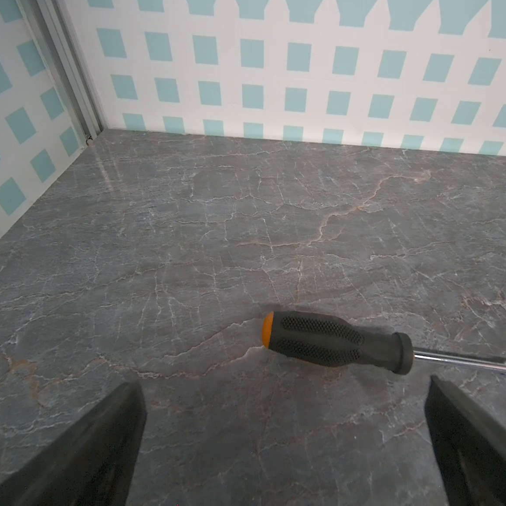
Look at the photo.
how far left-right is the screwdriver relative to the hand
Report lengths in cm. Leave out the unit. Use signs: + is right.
2.1

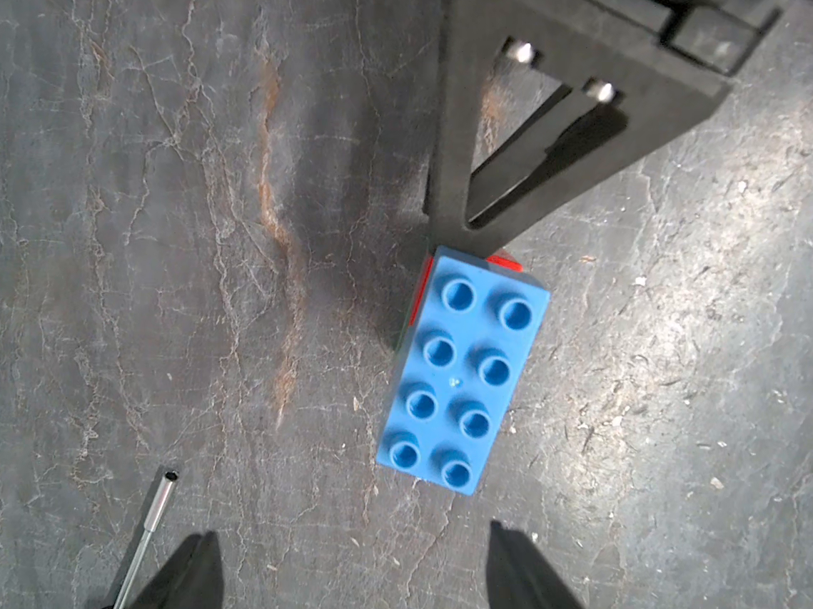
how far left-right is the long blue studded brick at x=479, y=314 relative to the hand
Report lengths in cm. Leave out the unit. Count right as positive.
3.7

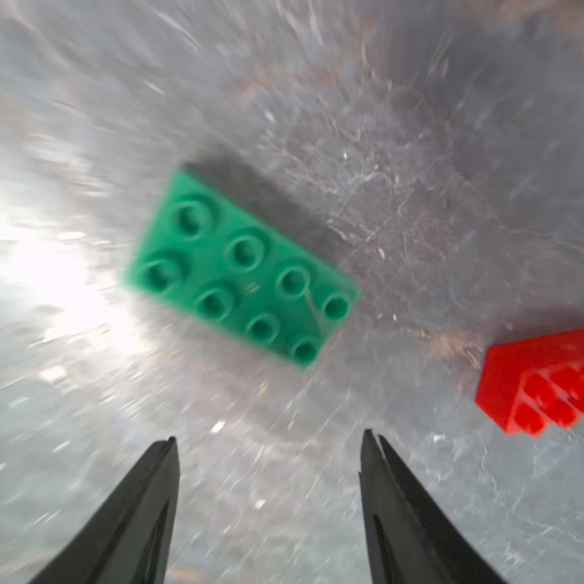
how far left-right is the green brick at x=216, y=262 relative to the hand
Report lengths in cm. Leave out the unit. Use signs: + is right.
-1.3

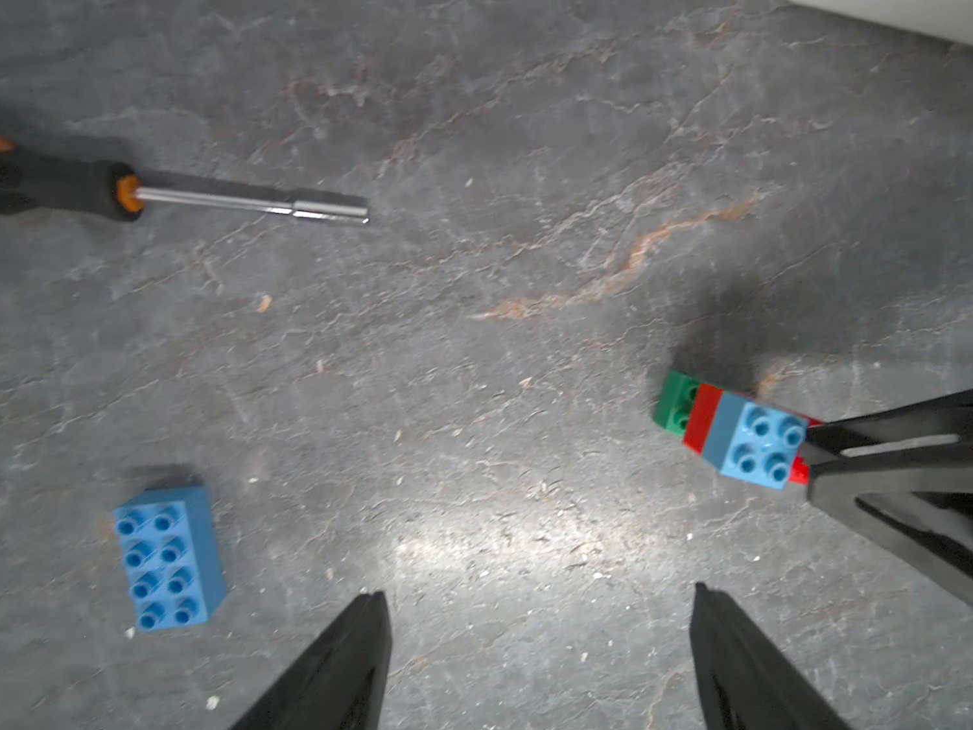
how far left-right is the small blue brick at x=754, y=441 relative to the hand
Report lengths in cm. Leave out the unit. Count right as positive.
9.4

